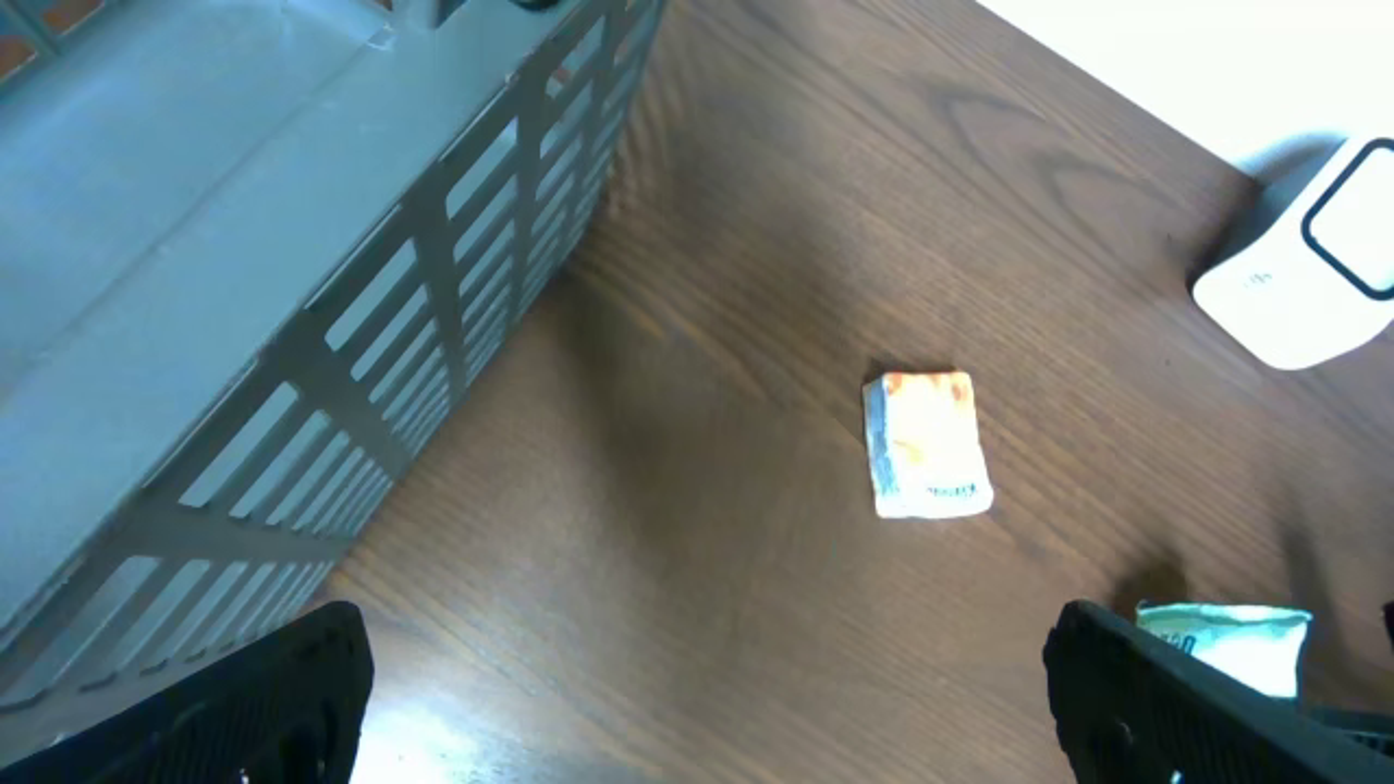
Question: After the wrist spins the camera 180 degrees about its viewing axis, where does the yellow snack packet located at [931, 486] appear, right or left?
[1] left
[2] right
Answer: 1

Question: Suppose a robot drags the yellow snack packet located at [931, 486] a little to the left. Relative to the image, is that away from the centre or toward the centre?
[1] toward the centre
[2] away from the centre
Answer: 1

